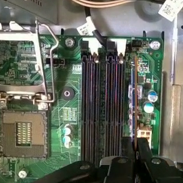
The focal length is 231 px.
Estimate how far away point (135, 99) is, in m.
0.190
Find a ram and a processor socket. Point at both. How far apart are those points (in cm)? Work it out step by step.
Ram: pixel (133, 99), depth ≈ 19.1 cm
Processor socket: pixel (22, 131), depth ≈ 19.9 cm
Gap across the image ≈ 10.0 cm
Depth gap = 19.9 - 19.1 = 0.8 cm
Straight-line distance = √(gap across the image² + depth gap²) = √(10.0² + 0.8²) = 10.0 cm
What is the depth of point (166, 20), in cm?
20.2
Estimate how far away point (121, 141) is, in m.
0.147
